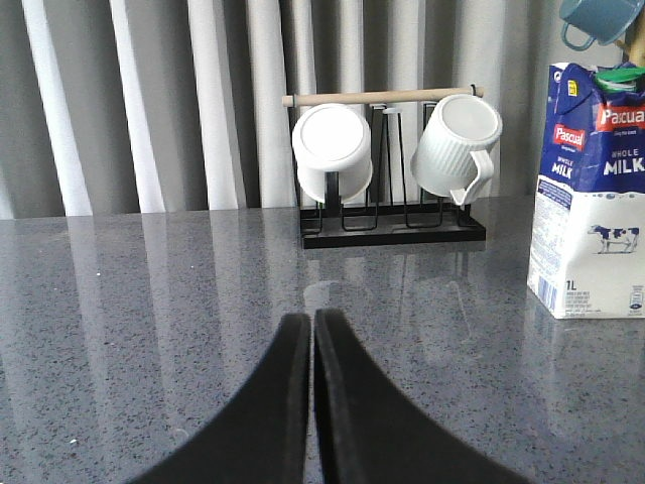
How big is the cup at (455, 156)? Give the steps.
Actual size ≈ 11.7 cm
Opposite edges: (438, 195), (482, 99)
Size in pixels = √((482 − 438)² + (195 − 99)²) = 106 px
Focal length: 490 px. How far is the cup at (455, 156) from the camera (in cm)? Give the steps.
Depth = focal length × actual size / size in pixels = 490 × 11.7 / 106 = 54.1 cm
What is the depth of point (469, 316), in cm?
42.1
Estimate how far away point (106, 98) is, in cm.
75.4
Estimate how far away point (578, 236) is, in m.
0.390
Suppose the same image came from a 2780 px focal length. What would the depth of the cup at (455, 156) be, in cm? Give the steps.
Depth = focal length × actual size / size in pixels = 2780 × 11.7 / 106 = 306.8 cm
